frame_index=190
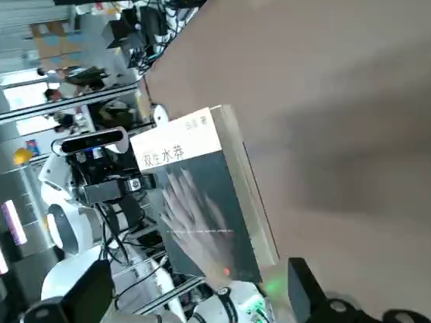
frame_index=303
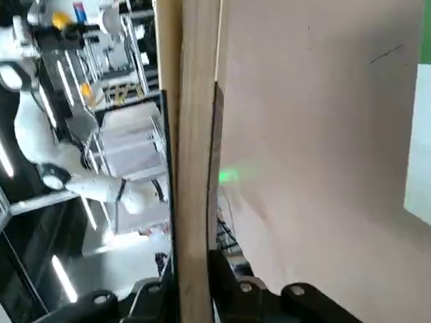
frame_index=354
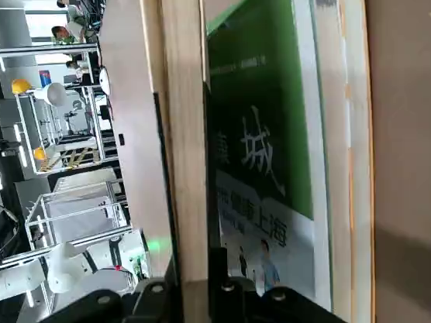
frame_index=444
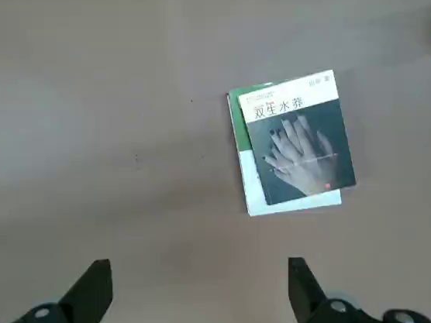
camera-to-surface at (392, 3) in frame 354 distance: 13.1 cm.
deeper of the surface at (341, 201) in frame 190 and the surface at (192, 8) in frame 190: The surface at (192, 8) in frame 190.
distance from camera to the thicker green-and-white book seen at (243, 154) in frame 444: 55.6 cm.
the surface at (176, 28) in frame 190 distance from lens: 103.4 cm.
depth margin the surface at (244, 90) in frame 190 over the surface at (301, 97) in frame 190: 17.1 cm.
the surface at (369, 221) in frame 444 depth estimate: 60.3 cm.
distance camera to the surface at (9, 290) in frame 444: 68.2 cm.
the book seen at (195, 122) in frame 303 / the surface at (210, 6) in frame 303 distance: 3.8 cm.
